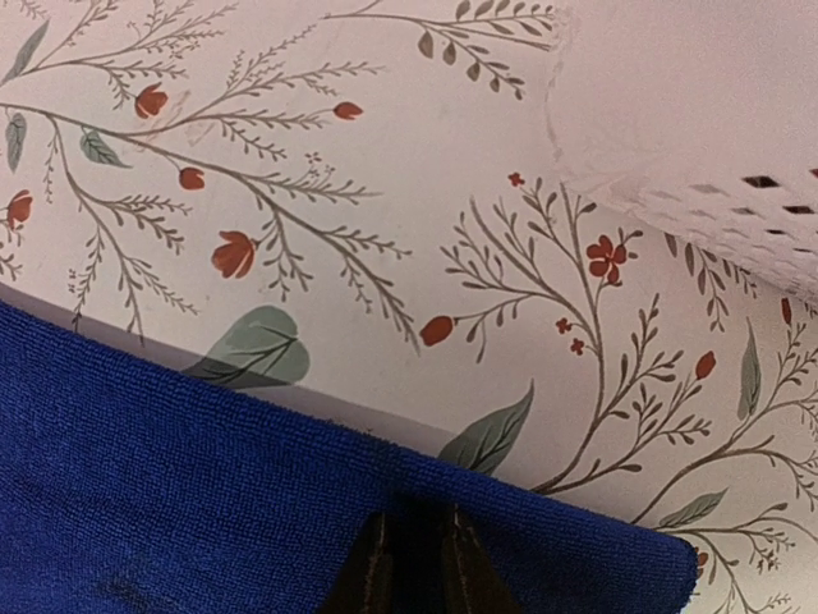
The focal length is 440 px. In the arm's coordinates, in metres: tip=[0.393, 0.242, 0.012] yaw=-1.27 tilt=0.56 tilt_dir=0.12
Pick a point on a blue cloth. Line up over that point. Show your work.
Blue cloth: pixel (160, 491)
Spot straight below the gripper: (415, 520)
Gap right in the picture ~ -0.062 m
Gap up in the picture ~ 0.008 m
Picture right, in the arm's axes = (cos(yaw), sin(yaw)) = (cos(-1.27), sin(-1.27)) = (0.296, -0.955)
Picture up, in the arm's axes = (-sin(yaw), cos(yaw)) = (0.955, 0.296)
Move = gap right * picture right + gap up * picture up = -0.062 * (0.296, -0.955) + 0.008 * (0.955, 0.296) = (-0.011, 0.062) m
Target = tip + move = (0.393, 0.242) + (-0.011, 0.062) = (0.382, 0.304) m
Length of the move = sqrt((-0.011)**2 + 0.062**2) = 0.063 m
Already lined up (within 0.02 m)? 0.063 >= 0.02, so no
